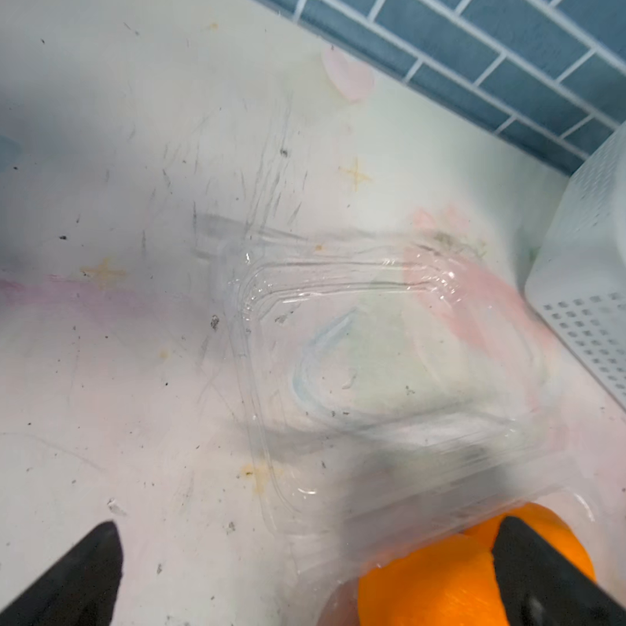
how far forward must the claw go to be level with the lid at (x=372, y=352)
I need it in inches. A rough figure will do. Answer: Roughly 7 inches.
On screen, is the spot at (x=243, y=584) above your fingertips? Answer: No.
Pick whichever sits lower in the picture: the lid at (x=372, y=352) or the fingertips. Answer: The fingertips.
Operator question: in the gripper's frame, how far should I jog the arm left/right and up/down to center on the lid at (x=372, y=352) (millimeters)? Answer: Right by 45 millimeters, down by 64 millimeters.
